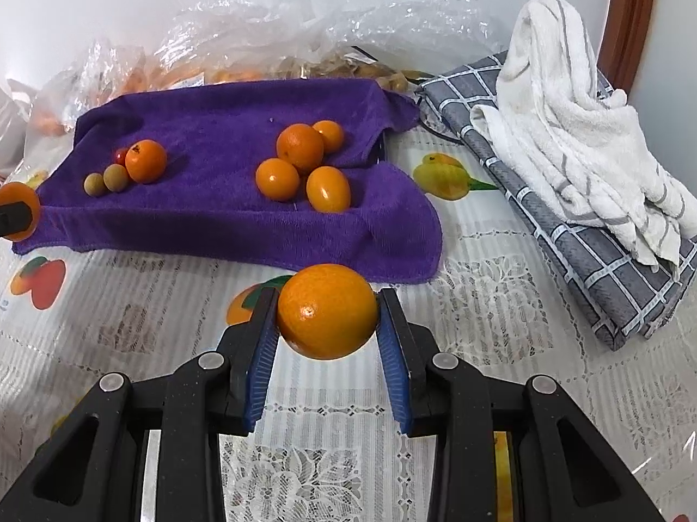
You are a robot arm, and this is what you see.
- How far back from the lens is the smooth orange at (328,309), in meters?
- It's roughly 0.103 m from the lens.
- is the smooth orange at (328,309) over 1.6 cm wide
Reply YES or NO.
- YES
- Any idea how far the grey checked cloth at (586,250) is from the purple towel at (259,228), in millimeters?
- That's roughly 226 mm.
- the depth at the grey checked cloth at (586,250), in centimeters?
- 18.1 cm from the camera.
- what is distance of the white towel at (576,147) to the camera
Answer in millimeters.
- Looks like 202 mm.
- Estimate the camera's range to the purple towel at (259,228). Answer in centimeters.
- It's 21.0 cm away.
